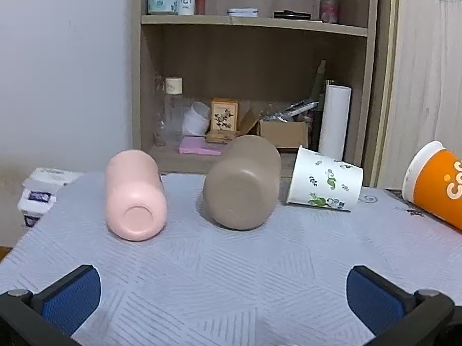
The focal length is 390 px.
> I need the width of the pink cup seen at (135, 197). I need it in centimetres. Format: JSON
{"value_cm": 5.5}
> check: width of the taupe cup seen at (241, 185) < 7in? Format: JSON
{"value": true}
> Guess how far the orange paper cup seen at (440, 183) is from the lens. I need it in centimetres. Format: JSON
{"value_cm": 40.6}
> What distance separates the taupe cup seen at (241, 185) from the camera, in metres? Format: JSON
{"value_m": 0.368}
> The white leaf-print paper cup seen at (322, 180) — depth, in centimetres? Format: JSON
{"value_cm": 42.1}
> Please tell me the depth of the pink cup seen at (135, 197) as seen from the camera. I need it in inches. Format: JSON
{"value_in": 13.4}
